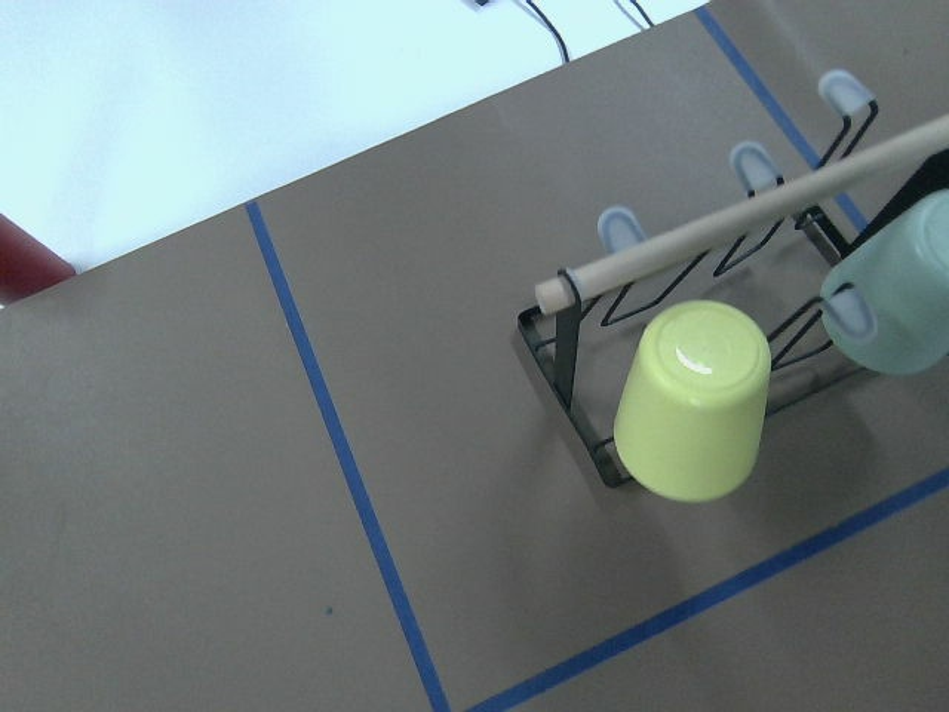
(1) Which is the more distant of the rack near (571, 371) and the yellow-green cup near (693, 401)? Use a full sentence.
Solution: Of the rack near (571, 371) and the yellow-green cup near (693, 401), the one farther from the camera is the rack.
(2) Tell me the width of the yellow-green cup near (693, 401) in the real world. Use a full sentence.
Solution: The breadth of the yellow-green cup near (693, 401) is about 2.6 in.
(3) depth of the green cup near (905, 304)
Use a full sentence.
Solution: Looking through the camera, the green cup near (905, 304) is about 13.4 in away.
